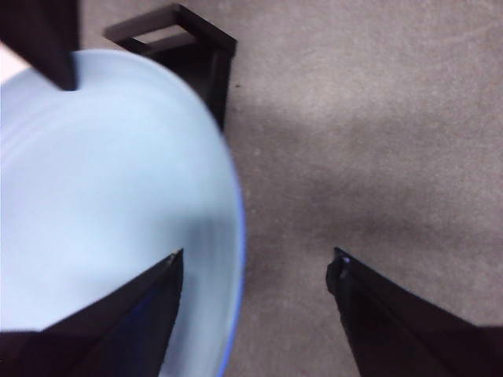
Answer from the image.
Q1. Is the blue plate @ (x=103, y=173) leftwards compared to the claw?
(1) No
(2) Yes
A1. (2)

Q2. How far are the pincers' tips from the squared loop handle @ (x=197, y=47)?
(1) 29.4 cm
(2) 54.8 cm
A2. (1)

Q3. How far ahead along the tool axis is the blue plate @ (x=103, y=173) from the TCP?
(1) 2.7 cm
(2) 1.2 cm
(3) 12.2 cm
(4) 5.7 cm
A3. (4)

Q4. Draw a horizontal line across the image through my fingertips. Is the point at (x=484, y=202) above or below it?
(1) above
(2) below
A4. (1)

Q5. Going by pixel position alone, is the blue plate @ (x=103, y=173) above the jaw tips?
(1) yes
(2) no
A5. (1)

